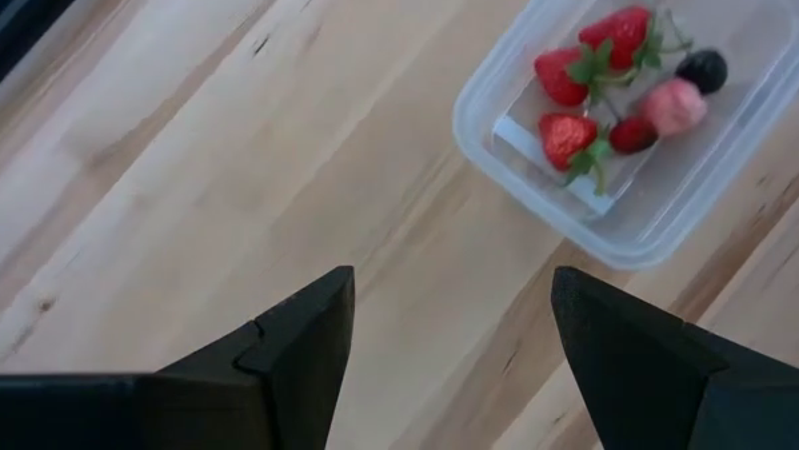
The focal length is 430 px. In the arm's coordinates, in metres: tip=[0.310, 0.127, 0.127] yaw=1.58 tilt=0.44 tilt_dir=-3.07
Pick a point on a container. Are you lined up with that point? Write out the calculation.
Container: at (759, 14)
Where the gripper would land: (449, 268)
Offset right in the picture ≈ 0.178 m
Offset up in the picture ≈ 0.144 m
Picture right, in the arm's axes = (cos(yaw), sin(yaw)) = (cos(1.58), sin(1.58)) = (-0.009, 1.000)
Picture up, in the arm's axes = (-sin(yaw), cos(yaw)) = (-1.000, -0.009)
Move = offset right × picture right + offset up × picture up = 0.178 × (-0.009, 1.000) + 0.144 × (-1.000, -0.009) = (-0.146, 0.177) m
New position = tip + move = (0.310, 0.127) + (-0.146, 0.177) = (0.164, 0.304) m
Distance to move = √((-0.146)² + 0.177²) = 0.229 m
Lined up (within 0.02 m)? 0.229 ≥ 0.02, so no
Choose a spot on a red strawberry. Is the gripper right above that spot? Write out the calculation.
Red strawberry: at (570, 94)
Where the gripper would land: (449, 268)
Offset right in the picture ≈ 0.067 m
Offset up in the picture ≈ 0.095 m
Picture right, in the arm's axes = (cos(yaw), sin(yaw)) = (cos(1.58), sin(1.58)) = (-0.009, 1.000)
Picture up, in the arm's axes = (-sin(yaw), cos(yaw)) = (-1.000, -0.009)
Move = offset right × picture right + offset up × picture up = 0.067 × (-0.009, 1.000) + 0.095 × (-1.000, -0.009) = (-0.096, 0.066) m
New position = tip + move = (0.310, 0.127) + (-0.096, 0.066) = (0.214, 0.193) m
Distance to move = √((-0.096)² + 0.066²) = 0.116 m
Lined up (within 0.02 m)? 0.116 ≥ 0.02, so no
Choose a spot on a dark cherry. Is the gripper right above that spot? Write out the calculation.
Dark cherry: at (703, 68)
Where the gripper would land: (449, 268)
Offset right in the picture ≈ 0.139 m
Offset up in the picture ≈ 0.109 m
Picture right, in the arm's axes = (cos(yaw), sin(yaw)) = (cos(1.58), sin(1.58)) = (-0.009, 1.000)
Picture up, in the arm's axes = (-sin(yaw), cos(yaw)) = (-1.000, -0.009)
Move = offset right × picture right + offset up × picture up = 0.139 × (-0.009, 1.000) + 0.109 × (-1.000, -0.009) = (-0.110, 0.138) m
New position = tip + move = (0.310, 0.127) + (-0.110, 0.138) = (0.200, 0.265) m
Distance to move = √((-0.110)² + 0.138²) = 0.176 m
Lined up (within 0.02 m)? 0.176 ≥ 0.02, so no
